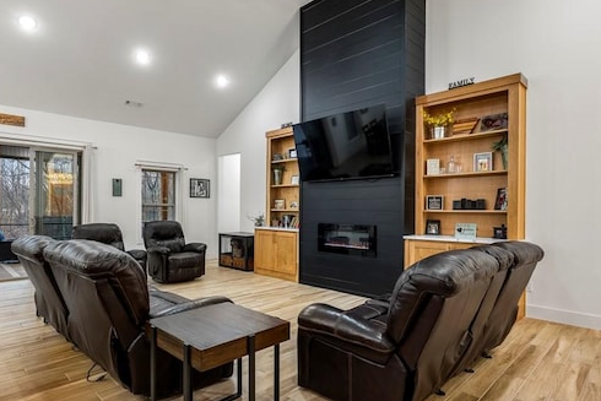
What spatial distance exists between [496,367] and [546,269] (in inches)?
70.4

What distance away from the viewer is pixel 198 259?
5.89 metres

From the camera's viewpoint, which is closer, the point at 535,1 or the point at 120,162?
the point at 535,1

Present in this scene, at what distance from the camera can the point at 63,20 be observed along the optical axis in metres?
4.72

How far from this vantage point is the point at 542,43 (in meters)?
4.31

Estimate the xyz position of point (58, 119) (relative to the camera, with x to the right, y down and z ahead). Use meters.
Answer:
(-4.13, -1.37, 6.16)

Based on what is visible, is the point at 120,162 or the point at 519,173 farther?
the point at 120,162

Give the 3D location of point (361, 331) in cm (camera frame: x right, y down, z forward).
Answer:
(33, 73, 210)

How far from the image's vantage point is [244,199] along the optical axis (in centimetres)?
767

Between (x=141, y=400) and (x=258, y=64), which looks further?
(x=258, y=64)

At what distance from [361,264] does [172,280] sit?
111 inches

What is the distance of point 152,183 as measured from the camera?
7.69 meters

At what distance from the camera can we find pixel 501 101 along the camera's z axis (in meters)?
4.59

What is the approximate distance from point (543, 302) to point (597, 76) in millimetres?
2356

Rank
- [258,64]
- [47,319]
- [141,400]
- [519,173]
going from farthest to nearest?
[258,64] > [519,173] > [47,319] > [141,400]

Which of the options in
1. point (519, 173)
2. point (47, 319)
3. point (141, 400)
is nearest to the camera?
point (141, 400)

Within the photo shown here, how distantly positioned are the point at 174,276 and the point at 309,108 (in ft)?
10.7

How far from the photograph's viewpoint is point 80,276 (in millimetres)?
2098

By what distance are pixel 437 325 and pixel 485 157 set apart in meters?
3.28

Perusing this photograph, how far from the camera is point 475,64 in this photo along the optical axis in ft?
15.6

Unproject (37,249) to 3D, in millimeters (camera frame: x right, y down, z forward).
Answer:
(-1947, 363, 2648)

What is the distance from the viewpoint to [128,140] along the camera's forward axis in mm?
7037

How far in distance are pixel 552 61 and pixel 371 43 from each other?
2.01 m
